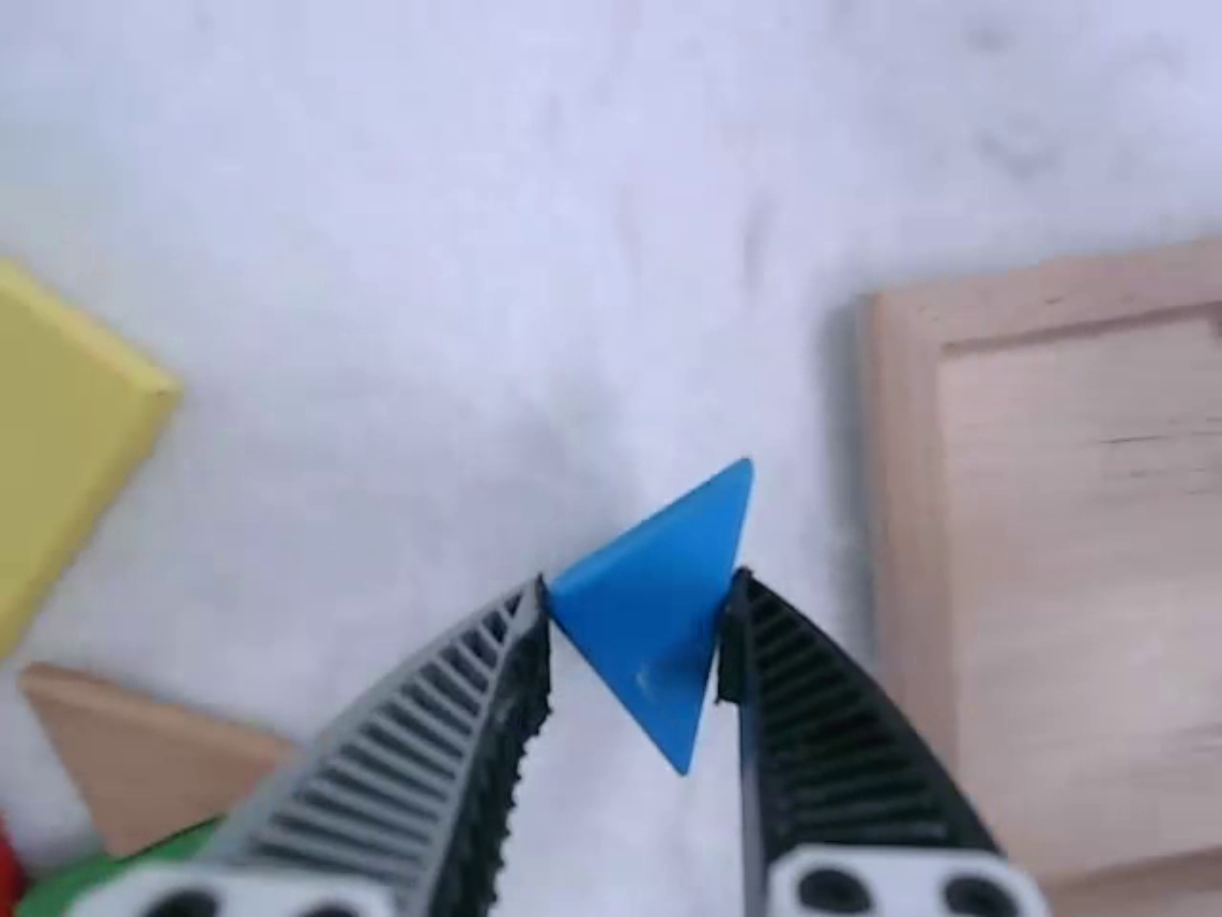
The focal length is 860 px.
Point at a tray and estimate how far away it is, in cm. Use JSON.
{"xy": [898, 575], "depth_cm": 14.2}
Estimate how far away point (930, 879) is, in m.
0.074
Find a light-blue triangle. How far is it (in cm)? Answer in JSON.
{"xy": [653, 602], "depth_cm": 11.4}
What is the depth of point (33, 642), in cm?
13.9
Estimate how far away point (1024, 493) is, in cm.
14.1
